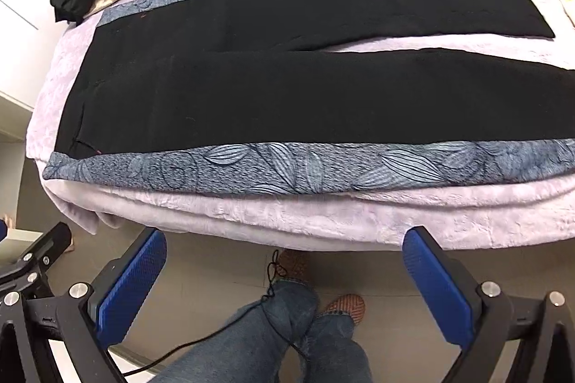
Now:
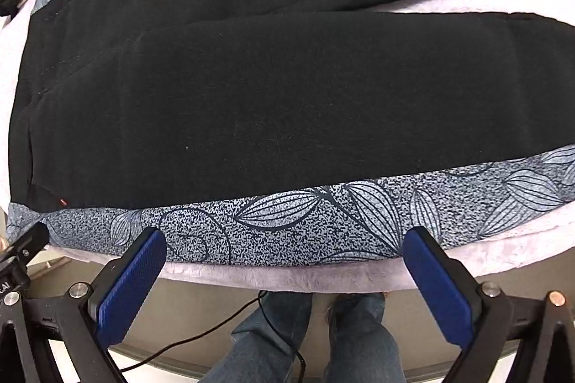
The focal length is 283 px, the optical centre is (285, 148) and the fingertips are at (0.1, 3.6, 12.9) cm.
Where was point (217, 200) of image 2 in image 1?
[197, 147]
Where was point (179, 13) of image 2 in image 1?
[201, 44]
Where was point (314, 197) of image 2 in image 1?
[248, 148]
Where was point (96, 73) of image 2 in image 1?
[141, 75]
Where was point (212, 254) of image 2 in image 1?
[187, 182]
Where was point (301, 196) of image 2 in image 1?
[241, 147]
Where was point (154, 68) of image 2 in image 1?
[179, 75]
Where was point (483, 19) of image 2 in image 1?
[392, 55]
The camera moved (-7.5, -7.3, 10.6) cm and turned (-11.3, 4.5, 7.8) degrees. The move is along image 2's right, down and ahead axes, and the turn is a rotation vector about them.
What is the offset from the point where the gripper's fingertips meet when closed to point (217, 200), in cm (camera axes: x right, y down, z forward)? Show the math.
In image 1: (197, 147)
Lens distortion: small
Without the rotation = (197, 147) rotated by (11.3, -4.5, -7.8) degrees = (167, 104)
Shift in y = 104 - 200 = -96 px
Pixels from centre = 104 - 148 = -44 px
Depth = (focal length * move down - pixels from centre * move ahead) / shift = (283 * (-7.3) - (-44) * 10.6) / (-96) = (-2065.9 - (-466.4)) / (-96) = -1599.5 / (-96) = 16.7 cm
Right of the camera = (x - centre x) * depth / focal length = (217 - 285) * 16.7 / 283 = -4.0 cm
Down from the camera = (y - centre y) * depth / focal length = (200 - 148) * 16.7 / 283 = 3.1 cm
Offset = (right, down, depth) - fingertips = (-4.0, 3.1, 16.7) - (0.1, 3.6, 12.9) = (-4.1, -0.5, 3.8) cm
Would closing now pinch that exact spot? no
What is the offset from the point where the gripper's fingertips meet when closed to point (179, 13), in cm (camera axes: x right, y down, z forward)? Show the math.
In image 1: (201, 44)
Lens distortion: large, but it has little effect on this depth
Without the rotation = (201, 44) rotated by (11.3, -4.5, -7.8) degrees = (147, -13)
Shift in x = 147 - 179 = -32 px
Pixels from centre = 147 - 285 = -138 px
Depth = (focal length * move right - pixels from centre * move ahead) / shift = (283 * (-7.5) - (-138) * 10.6) / (-32) = (-2122.5 - (-1462.8)) / (-32) = -659.7 / (-32) = 20.6 cm
Right of the camera ≈ -8.9 cm
Down from the camera ≈ -11.4 cm
Offset = (right, down, depth) - fingertips = (-8.9, -11.4, 20.6) - (0.1, 3.6, 12.9) = (-9.0, -15.0, 7.7) cm
Would closing now pinch that exact spot? no
